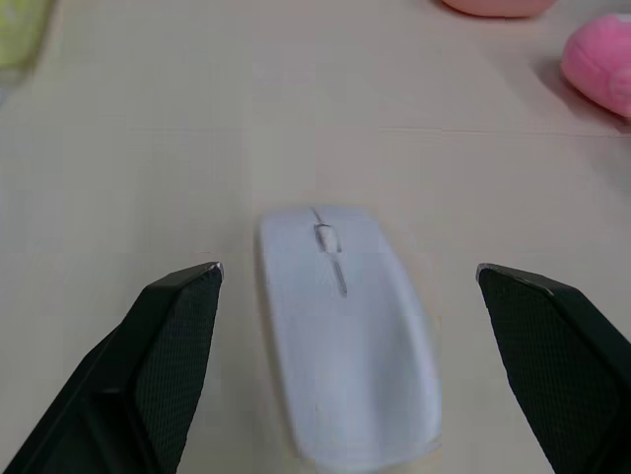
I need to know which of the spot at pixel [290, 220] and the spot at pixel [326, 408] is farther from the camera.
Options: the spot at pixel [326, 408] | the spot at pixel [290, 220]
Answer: the spot at pixel [290, 220]
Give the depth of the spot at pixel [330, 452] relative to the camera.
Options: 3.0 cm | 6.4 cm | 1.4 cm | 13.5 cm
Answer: 13.5 cm
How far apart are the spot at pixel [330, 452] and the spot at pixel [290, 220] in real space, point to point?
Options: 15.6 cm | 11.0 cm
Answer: 11.0 cm
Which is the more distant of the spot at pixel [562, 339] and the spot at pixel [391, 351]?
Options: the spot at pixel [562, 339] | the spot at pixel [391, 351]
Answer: the spot at pixel [391, 351]
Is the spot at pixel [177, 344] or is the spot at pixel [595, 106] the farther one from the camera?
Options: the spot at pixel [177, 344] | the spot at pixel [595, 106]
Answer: the spot at pixel [595, 106]
